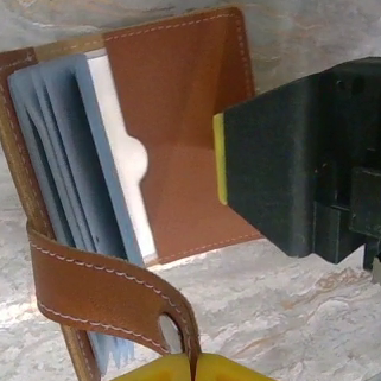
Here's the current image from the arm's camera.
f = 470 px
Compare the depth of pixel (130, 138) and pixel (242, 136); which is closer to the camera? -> pixel (242, 136)
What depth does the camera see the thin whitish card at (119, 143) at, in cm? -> 19.4cm
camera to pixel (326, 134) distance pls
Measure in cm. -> 14.2cm
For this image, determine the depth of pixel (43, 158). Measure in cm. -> 18.4cm
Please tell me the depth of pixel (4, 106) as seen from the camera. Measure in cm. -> 17.3cm
